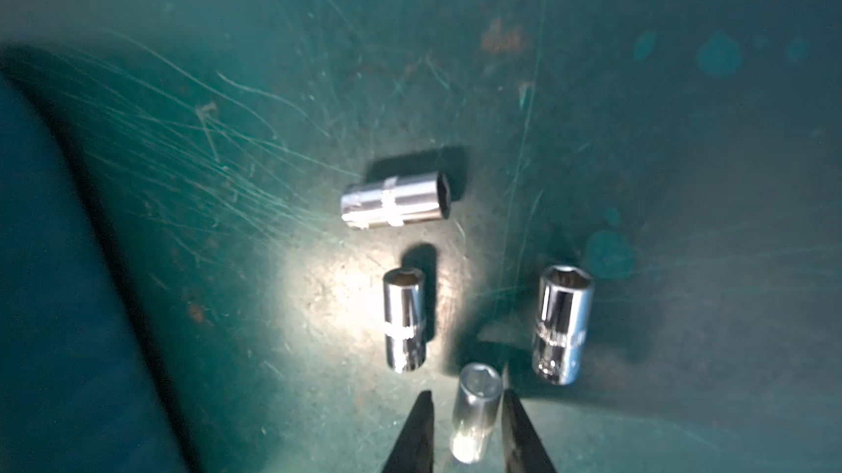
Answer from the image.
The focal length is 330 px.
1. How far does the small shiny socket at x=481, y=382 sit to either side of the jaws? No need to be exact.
Right 6 mm
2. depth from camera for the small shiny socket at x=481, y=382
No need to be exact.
95 mm
